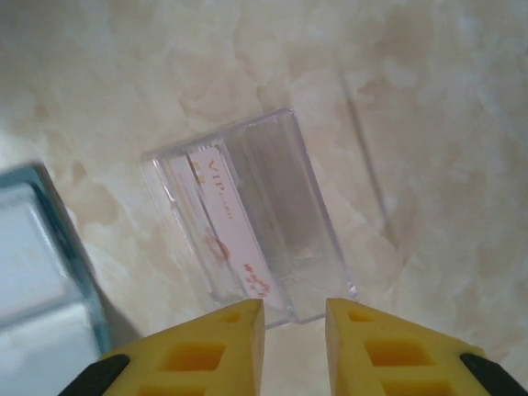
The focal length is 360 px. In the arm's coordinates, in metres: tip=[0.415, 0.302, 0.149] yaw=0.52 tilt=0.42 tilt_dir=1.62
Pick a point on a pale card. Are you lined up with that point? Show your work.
Pale card: pixel (225, 221)
Where the gripper would land: (260, 239)
Gap right in the picture ≈ -0.017 m
Gap up in the picture ≈ 0.007 m
Picture right, in the arm's axes = (cos(yaw), sin(yaw)) = (cos(0.52), sin(0.52)) = (0.868, 0.497)
Picture up, in the arm's axes = (-sin(yaw), cos(yaw)) = (-0.497, 0.868)
Move = gap right × picture right + gap up × picture up = -0.017 × (0.868, 0.497) + 0.007 × (-0.497, 0.868) = (-0.018, -0.002) m
New position = tip + move = (0.415, 0.302) + (-0.018, -0.002) = (0.397, 0.300) m
Distance to move = √((-0.018)² + (-0.002)²) = 0.018 m
Lined up (within 0.02 m)? 0.018 < 0.02, so yes
